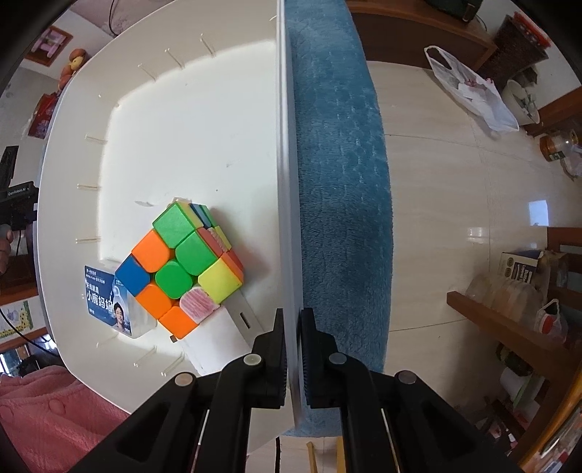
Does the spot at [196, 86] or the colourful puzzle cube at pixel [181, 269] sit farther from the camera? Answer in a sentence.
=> Between the spot at [196, 86] and the colourful puzzle cube at pixel [181, 269], the one lying at greater depth is the spot at [196, 86].
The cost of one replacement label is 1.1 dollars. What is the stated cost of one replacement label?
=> The stated cost of one replacement label is 1.1 dollars.
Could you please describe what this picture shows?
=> The picture shows a wide-angle view from above of a white container holding a colourful puzzle cube and small boxes, with black gripper fingers at the lower edge and a cluttered room with a pale tiled floor around it.
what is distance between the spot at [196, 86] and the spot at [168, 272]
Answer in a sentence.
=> The distance of the spot at [196, 86] from the spot at [168, 272] is about 17.7 cm.
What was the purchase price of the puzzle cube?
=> The photo cannot show that.
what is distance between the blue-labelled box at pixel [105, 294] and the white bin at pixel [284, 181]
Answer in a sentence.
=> Taking depth into account, the blue-labelled box at pixel [105, 294] and the white bin at pixel [284, 181] are 19.6 cm apart.
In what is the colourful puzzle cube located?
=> The colourful puzzle cube is in the white container.
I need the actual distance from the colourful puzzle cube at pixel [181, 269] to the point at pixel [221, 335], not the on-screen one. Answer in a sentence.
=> Measured point to point, the colourful puzzle cube at pixel [181, 269] and the point at pixel [221, 335] are 5.6 cm apart.
